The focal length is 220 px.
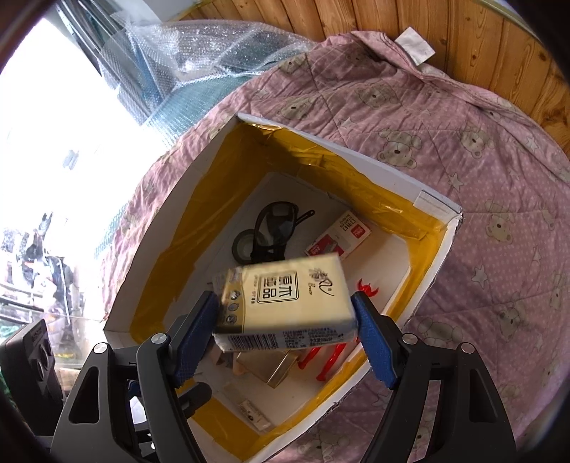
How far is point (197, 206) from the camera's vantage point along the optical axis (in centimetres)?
22.8

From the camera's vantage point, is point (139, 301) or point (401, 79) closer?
point (139, 301)

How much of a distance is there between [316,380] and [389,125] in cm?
33.6

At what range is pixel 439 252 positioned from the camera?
11.9 centimetres

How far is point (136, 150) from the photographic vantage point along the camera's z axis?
0.52 meters

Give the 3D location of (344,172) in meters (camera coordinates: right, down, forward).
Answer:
(0.053, -0.054, 0.178)

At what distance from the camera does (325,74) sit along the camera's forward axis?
30.8 cm

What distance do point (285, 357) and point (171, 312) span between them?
0.19 m

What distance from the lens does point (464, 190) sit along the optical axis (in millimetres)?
209

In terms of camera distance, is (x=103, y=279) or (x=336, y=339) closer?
(x=336, y=339)

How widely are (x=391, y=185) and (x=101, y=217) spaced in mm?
701

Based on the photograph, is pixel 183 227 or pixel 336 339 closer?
pixel 336 339

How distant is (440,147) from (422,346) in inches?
10.99

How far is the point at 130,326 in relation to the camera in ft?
0.72

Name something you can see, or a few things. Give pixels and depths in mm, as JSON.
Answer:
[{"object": "gold-wrapped tissue pack", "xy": [285, 302], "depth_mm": 104}]

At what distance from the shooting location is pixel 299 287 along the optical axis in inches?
4.32

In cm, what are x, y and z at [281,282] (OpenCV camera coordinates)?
(-0.1, 2.5, 11.4)

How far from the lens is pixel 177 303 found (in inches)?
10.89
